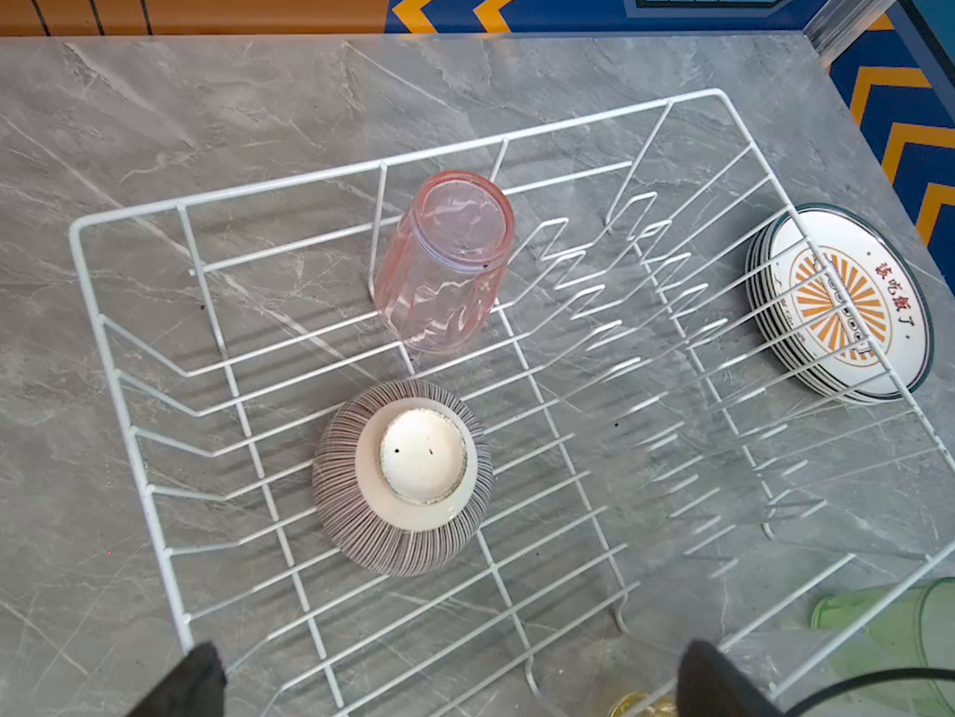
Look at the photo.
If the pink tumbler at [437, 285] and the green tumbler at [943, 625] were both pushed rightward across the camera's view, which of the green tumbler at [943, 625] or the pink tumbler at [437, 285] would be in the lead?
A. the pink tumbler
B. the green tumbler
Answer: B.
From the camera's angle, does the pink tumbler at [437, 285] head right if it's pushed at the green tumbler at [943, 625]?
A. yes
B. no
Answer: A.
